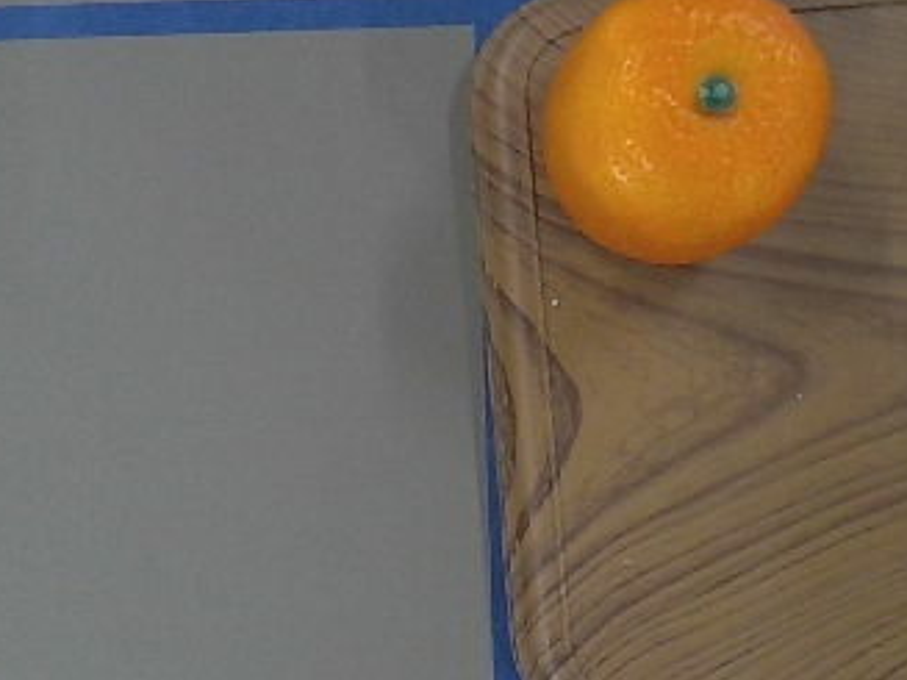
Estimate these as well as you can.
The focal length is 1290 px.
what's the real distance the brown wooden board @ (872, 481) to the orange @ (683, 117)
(Unit: centimetres) Leave out the unit. 13
narrower than 4 cm, the orange? (Y/N) N.
The brown wooden board or the orange: which one is nearer the camera? orange
